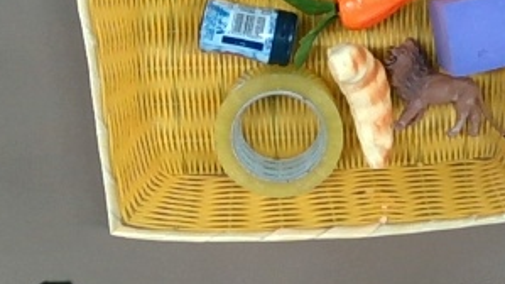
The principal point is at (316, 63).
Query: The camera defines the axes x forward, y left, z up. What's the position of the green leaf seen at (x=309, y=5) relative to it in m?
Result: (0.563, 0.006, 0.050)
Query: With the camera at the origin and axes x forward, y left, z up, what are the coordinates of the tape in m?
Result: (0.577, 0.045, -0.098)
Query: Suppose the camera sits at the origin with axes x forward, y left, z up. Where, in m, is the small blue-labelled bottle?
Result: (0.542, 0.045, 0.024)
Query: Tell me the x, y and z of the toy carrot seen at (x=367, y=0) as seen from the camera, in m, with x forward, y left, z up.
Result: (0.548, -0.042, 0.053)
